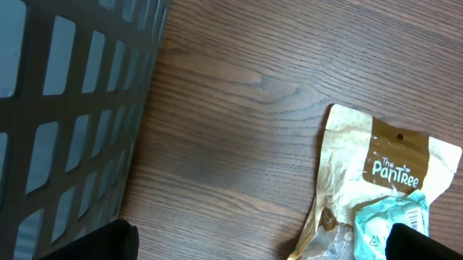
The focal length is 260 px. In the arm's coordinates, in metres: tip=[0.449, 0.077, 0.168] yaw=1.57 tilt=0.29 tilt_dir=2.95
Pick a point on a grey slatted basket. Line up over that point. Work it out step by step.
Grey slatted basket: pixel (79, 42)
Going straight down, the gripper lands at: (247, 147)
Gap right in the picture ≈ -0.073 m
Gap up in the picture ≈ 0.072 m
Picture right, in the arm's axes = (cos(yaw), sin(yaw)) = (cos(1.57), sin(1.57)) = (0.001, 1.000)
Picture up, in the arm's axes = (-sin(yaw), cos(yaw)) = (-1.000, 0.001)
Move = gap right × picture right + gap up × picture up = -0.073 × (0.001, 1.000) + 0.072 × (-1.000, 0.001) = (-0.072, -0.073) m
New position = tip + move = (0.449, 0.077) + (-0.072, -0.073) = (0.377, 0.004) m
Length of the move = √((-0.072)² + (-0.073)²) = 0.103 m
Lined up before moving (within 0.02 m)? 0.103 ≥ 0.02, so no
